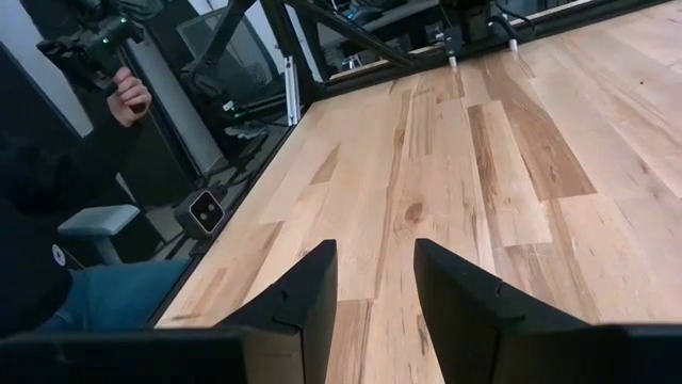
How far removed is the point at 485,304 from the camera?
65 millimetres

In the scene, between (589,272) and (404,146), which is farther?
(404,146)

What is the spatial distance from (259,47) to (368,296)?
108.45 inches

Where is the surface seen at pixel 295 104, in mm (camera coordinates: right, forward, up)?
(-108, 728, 188)

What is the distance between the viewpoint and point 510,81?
51.9 centimetres

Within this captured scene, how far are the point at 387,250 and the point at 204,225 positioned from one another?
0.237m

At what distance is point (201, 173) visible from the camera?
299.6 cm

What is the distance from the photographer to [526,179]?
329mm

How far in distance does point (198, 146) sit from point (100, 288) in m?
2.237

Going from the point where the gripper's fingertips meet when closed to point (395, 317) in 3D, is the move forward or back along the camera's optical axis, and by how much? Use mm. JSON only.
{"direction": "forward", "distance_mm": 148}

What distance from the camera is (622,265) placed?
0.751 ft

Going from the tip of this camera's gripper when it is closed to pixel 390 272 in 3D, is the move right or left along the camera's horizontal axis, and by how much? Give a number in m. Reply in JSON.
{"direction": "right", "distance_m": 0.026}

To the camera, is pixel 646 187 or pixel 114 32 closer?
pixel 646 187

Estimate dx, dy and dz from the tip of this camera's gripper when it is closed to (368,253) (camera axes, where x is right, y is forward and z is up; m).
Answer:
(0.009, 0.213, -0.037)

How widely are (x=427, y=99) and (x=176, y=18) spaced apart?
8.193 feet

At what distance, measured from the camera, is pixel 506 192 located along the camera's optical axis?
324mm

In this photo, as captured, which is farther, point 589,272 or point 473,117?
point 473,117

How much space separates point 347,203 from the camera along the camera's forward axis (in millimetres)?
402

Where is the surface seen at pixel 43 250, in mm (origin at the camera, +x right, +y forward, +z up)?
(-630, 710, -117)

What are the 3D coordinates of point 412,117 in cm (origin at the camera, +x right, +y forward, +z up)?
(10.1, 53.3, 11.6)

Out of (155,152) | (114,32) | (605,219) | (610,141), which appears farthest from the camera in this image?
(155,152)

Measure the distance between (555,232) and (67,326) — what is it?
910 millimetres

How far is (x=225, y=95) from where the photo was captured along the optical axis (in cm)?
88.0

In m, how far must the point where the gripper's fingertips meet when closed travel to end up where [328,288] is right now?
0.032

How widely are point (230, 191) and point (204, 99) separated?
1.509 feet

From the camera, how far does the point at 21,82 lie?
1656 millimetres

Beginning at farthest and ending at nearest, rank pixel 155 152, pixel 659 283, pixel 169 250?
1. pixel 155 152
2. pixel 169 250
3. pixel 659 283
